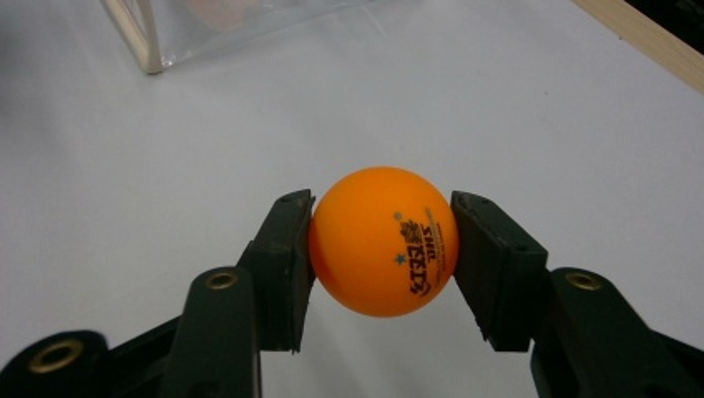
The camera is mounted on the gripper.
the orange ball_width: 3.4cm.
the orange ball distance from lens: 7.2cm.
